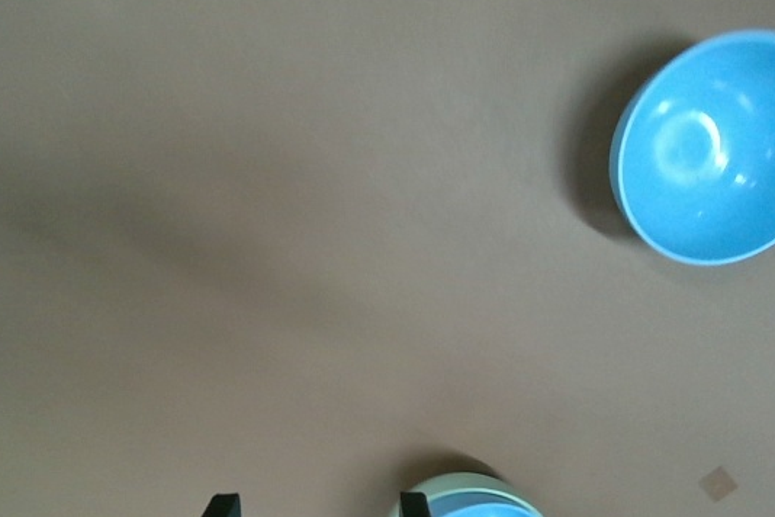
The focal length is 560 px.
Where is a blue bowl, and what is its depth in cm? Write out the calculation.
Location: (714, 143)
Edge pixels: (712, 38), (712, 265)
Apparent size = 265 - 38 = 227 px
Real size: about 13.9 cm
Distance from the camera = focal length * real size / apparent size = 560 * 13.9 / 227 = 34.3 cm
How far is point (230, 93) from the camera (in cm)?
37.2
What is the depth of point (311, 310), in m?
0.42
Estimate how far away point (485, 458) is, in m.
0.46
